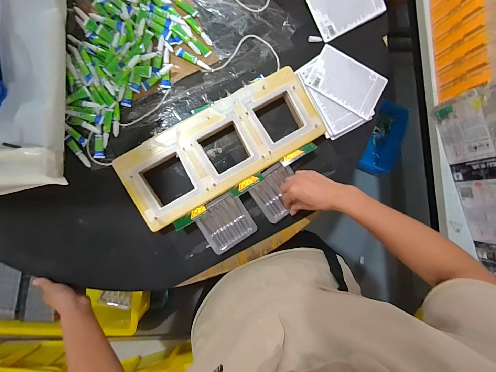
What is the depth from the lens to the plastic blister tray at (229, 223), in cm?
54.1
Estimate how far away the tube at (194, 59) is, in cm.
56.3
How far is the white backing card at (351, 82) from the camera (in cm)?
58.6
